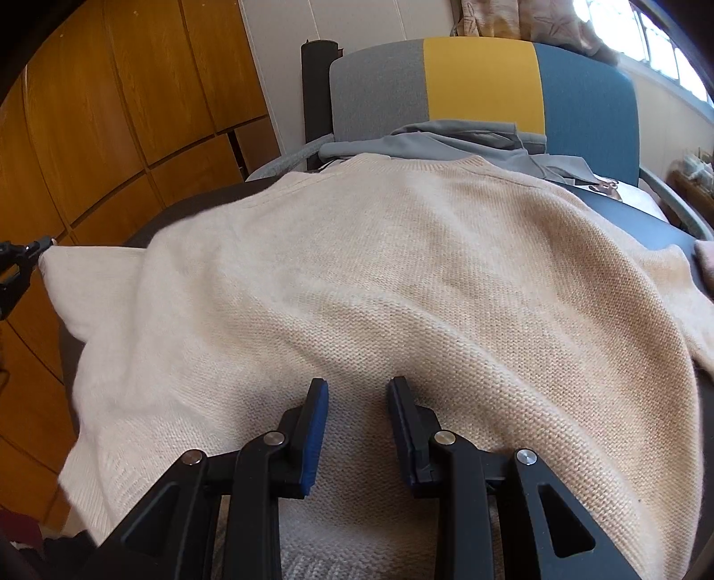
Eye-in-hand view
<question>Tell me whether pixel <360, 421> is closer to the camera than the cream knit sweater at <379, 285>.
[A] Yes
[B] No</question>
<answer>A</answer>
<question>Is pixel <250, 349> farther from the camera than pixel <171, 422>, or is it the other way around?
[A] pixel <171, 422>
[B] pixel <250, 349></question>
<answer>B</answer>
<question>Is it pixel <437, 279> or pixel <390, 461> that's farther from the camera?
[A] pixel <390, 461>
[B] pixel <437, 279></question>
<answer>B</answer>
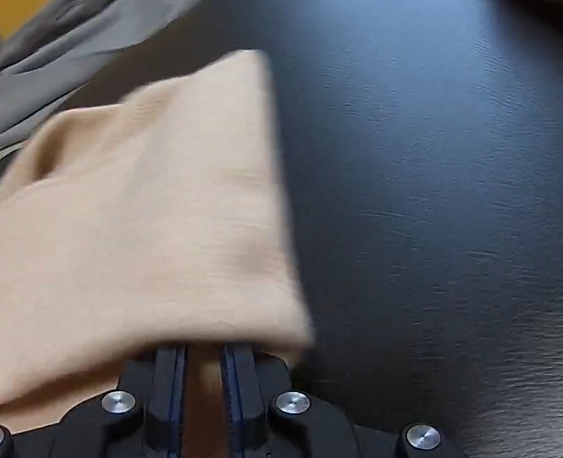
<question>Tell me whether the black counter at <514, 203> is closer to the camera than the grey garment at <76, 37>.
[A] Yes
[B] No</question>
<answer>A</answer>
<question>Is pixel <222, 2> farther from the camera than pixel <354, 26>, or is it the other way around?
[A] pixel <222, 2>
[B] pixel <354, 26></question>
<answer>A</answer>
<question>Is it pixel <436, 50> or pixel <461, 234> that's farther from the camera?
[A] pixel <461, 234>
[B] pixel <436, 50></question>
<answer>B</answer>
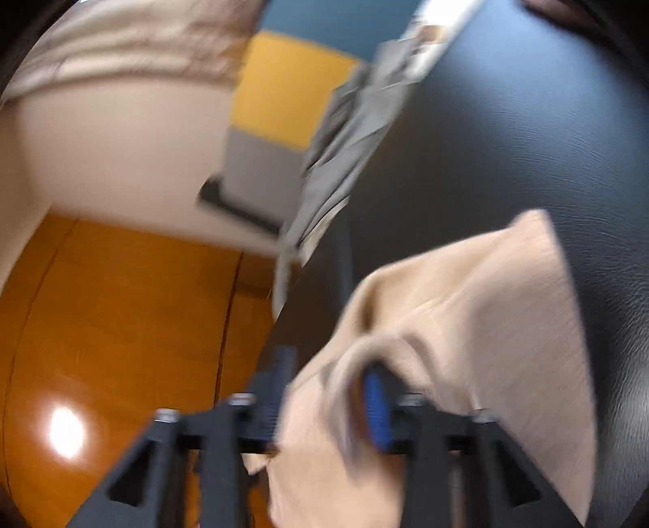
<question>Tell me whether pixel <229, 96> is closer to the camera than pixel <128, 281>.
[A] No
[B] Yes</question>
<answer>B</answer>
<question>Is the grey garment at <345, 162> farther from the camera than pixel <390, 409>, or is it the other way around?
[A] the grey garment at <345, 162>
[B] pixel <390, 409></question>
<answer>A</answer>
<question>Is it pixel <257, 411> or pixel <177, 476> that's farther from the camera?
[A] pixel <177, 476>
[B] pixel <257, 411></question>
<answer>B</answer>
